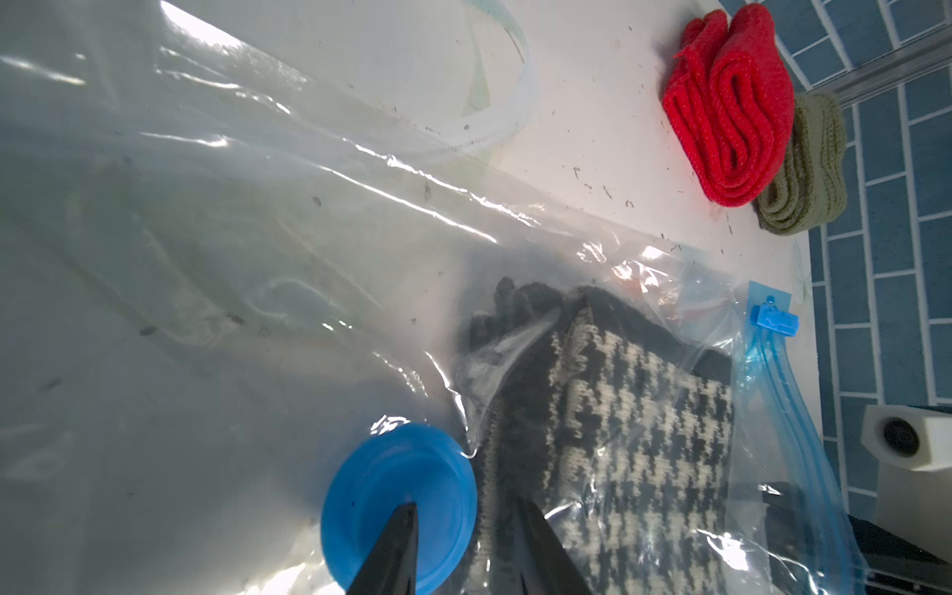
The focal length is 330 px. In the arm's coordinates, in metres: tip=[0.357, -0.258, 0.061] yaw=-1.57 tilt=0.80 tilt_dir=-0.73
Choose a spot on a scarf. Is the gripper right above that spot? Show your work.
Scarf: pixel (618, 438)
Going straight down, the gripper lands at: (404, 454)
Error right in the picture ≈ 0.087 m
Error up in the picture ≈ 0.000 m
Picture right, in the arm's axes = (cos(yaw), sin(yaw)) = (cos(-1.57), sin(-1.57)) = (0.001, -1.000)
Picture up, in the arm's axes = (-sin(yaw), cos(yaw)) = (1.000, 0.001)
Move = error right × picture right + error up × picture up = 0.087 × (0.001, -1.000) + 0.000 × (1.000, 0.001) = (0.000, -0.087) m
Goal = tip + move = (0.357, -0.258) + (0.000, -0.087) = (0.357, -0.345) m
Length of the move = √(0.000² + (-0.087)²) = 0.087 m
Lined up (within 0.02 m)? 0.087 ≥ 0.02, so no
